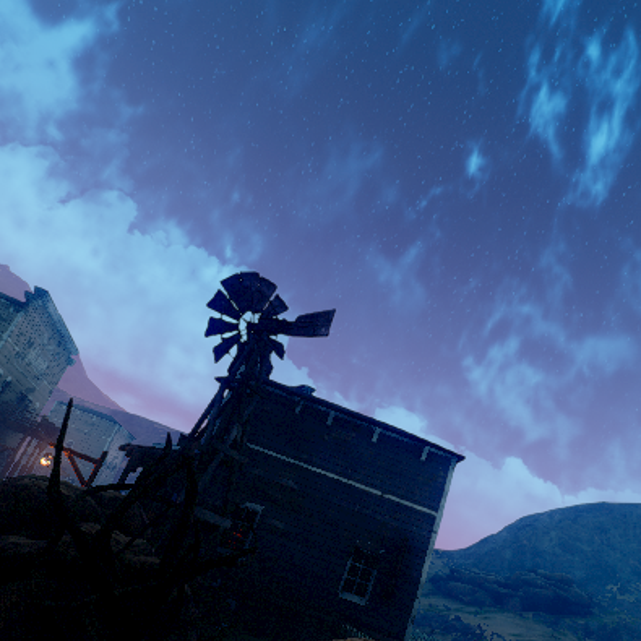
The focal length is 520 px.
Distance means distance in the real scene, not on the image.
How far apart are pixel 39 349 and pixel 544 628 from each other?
46.0 m

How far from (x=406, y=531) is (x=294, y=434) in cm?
483

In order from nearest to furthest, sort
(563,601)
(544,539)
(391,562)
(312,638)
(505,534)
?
(312,638)
(391,562)
(563,601)
(544,539)
(505,534)

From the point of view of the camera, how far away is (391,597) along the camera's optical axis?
1504 centimetres

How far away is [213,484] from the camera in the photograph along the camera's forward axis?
16.1 metres

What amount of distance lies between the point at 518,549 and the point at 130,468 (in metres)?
62.0

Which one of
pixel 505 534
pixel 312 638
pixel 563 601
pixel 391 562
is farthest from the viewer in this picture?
pixel 505 534

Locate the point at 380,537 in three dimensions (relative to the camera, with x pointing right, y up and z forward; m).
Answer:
(1.94, -6.99, 15.81)

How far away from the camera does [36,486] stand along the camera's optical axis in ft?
20.2

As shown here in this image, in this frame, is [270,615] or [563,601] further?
[563,601]

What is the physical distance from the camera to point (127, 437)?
69.9 metres

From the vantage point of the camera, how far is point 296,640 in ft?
47.4

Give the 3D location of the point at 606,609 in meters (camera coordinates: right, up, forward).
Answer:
(27.83, -28.13, 45.65)

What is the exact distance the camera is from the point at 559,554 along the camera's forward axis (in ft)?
198

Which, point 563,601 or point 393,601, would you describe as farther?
point 563,601

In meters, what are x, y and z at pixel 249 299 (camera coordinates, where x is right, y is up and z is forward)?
(-1.75, 0.45, 13.46)

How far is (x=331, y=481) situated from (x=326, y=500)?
2.11ft

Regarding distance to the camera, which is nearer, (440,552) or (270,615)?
(270,615)

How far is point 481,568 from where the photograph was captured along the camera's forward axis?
59655 millimetres

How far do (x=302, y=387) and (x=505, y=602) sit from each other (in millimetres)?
31419

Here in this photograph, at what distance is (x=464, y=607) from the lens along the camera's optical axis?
148ft

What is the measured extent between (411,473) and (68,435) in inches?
2318

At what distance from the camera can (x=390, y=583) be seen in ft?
50.0
